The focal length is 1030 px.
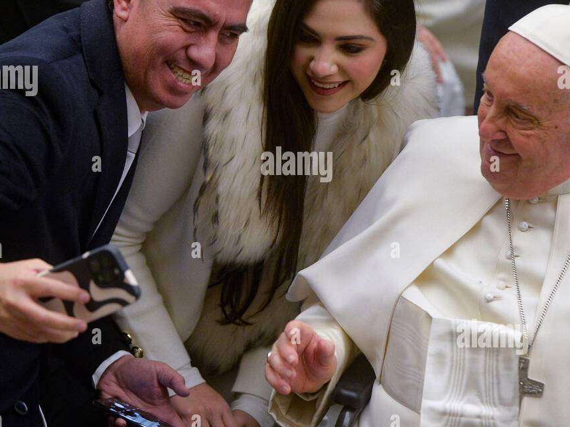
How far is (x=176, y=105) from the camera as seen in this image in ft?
7.59

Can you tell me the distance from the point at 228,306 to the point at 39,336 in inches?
42.5

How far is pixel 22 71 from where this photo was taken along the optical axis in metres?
2.06

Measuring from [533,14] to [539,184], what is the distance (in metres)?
0.37

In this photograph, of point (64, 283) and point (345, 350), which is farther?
point (345, 350)

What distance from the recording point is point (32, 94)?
2031 mm

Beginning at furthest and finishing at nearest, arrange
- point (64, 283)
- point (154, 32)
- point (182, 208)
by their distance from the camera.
point (182, 208) > point (154, 32) > point (64, 283)

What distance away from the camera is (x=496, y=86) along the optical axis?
2.16 metres

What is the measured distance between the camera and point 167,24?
7.24 feet

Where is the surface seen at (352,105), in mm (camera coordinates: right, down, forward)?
(173, -278, 2621)

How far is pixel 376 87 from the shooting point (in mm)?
2588

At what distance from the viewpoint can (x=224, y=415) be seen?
2.62 metres

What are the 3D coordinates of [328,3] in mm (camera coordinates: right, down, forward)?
(104, -498, 2422)

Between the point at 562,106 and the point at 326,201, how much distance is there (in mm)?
706

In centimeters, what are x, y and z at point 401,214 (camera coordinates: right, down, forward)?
(28, 0, 246)

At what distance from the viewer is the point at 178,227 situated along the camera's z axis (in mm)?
2668

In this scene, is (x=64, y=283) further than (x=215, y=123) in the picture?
No

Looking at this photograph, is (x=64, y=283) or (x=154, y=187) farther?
(x=154, y=187)

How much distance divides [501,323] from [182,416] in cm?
84

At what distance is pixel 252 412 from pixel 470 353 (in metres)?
0.69

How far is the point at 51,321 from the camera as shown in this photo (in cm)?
161

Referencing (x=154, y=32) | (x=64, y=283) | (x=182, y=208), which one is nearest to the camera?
(x=64, y=283)

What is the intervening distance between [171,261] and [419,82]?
2.64ft
